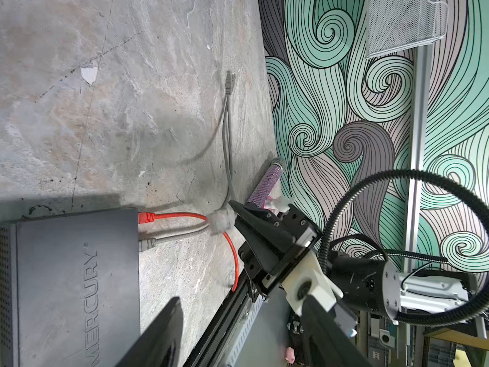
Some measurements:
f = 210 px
| the switch located at <74, 283> side relative to gripper (left/right) | Left |
| fingertip-to-MERCURY lettering located at <89, 303> lateral offset | Left: 14 centimeters |
| the switch located at <74, 283> axial distance ahead of gripper | 7 centimeters |
